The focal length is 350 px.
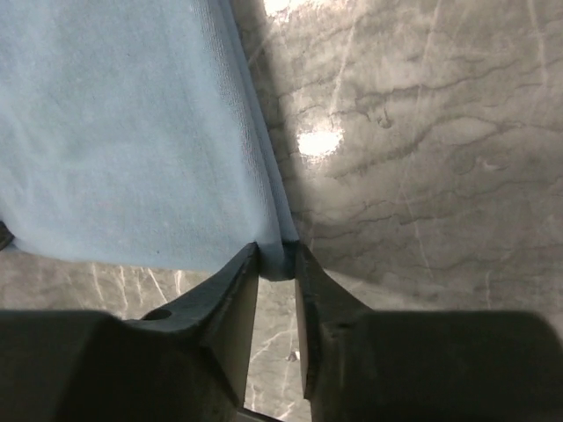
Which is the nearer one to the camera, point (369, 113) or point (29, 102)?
point (369, 113)

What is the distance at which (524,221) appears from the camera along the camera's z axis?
0.105 metres

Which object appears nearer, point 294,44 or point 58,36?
point 294,44

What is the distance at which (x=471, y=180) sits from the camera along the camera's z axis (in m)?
0.106

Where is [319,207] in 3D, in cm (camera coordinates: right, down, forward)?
(1.2, -0.1, 13.6)

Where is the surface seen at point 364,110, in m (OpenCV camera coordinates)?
(0.024, -0.032, 0.111)

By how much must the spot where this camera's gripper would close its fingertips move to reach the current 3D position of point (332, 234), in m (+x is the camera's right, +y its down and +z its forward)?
(0.023, -0.008, -0.009)

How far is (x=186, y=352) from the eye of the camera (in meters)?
0.052

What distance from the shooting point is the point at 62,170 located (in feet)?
0.653

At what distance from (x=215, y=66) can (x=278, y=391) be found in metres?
0.192

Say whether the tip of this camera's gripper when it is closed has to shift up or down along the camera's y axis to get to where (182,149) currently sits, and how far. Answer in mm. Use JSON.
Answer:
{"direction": "up", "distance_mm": 44}

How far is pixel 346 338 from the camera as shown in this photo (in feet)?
0.131

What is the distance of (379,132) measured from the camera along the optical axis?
112 millimetres

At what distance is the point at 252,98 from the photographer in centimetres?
12.3

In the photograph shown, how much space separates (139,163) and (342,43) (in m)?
0.110

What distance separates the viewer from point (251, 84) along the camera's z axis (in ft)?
0.397

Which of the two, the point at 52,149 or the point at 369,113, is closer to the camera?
the point at 369,113

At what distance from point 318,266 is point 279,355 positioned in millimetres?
107

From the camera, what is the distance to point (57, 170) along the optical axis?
20.1cm

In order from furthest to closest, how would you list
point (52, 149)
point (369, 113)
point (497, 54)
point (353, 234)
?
point (52, 149), point (353, 234), point (369, 113), point (497, 54)

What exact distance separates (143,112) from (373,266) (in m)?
0.115

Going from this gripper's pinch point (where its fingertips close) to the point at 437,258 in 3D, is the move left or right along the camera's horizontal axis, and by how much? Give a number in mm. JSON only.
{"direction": "right", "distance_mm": 59}

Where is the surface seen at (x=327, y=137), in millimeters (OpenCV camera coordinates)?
(14, -25, 121)

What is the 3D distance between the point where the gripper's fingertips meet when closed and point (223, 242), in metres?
0.028

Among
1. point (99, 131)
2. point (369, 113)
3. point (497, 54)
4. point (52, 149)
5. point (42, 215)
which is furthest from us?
point (42, 215)

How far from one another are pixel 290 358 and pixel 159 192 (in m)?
0.114

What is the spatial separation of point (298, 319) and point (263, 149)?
0.254 feet
